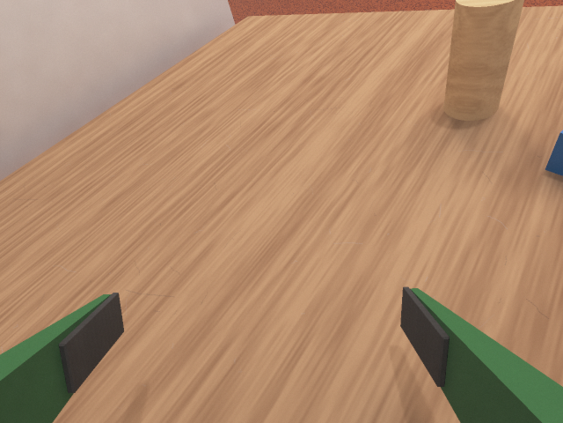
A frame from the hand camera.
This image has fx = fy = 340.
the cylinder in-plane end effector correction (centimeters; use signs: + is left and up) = -13.1, +11.3
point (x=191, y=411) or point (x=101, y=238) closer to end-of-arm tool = point (x=191, y=411)
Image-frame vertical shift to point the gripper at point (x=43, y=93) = up
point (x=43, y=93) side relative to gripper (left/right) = left
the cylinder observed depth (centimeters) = 20.9
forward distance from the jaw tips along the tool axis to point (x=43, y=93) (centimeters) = 30.6
